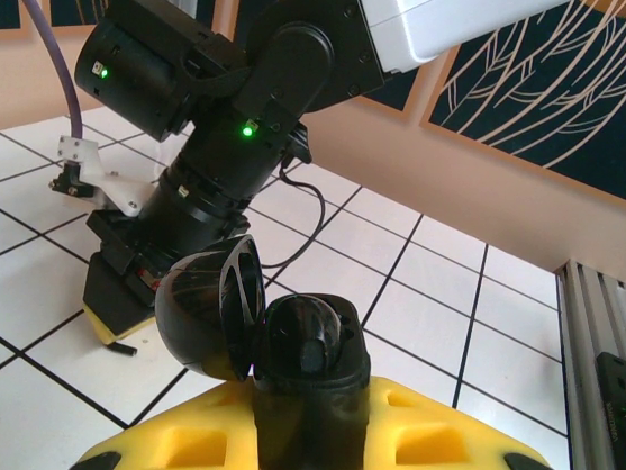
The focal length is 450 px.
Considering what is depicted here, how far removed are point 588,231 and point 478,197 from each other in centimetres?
15.9

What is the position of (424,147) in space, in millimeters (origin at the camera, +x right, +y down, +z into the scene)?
(171, -134, 693)

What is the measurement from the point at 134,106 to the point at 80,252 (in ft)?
0.691

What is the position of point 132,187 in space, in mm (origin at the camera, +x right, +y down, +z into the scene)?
(-127, -34, 308)

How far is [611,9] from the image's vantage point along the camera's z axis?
54.3cm

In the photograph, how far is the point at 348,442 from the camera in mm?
70

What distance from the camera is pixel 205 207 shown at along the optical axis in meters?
0.272

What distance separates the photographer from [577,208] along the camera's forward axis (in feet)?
2.115

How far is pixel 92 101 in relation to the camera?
66.7 cm

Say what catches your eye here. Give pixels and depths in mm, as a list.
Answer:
- black charging case [310, 387]: 67 mm

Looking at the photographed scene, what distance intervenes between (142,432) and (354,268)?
0.445m

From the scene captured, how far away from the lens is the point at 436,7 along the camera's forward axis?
8.40 inches

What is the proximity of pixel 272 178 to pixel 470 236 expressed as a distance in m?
0.296

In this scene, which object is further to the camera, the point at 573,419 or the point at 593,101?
the point at 593,101

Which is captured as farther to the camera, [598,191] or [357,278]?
[598,191]

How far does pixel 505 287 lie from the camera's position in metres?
0.563

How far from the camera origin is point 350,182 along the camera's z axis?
27.10 inches
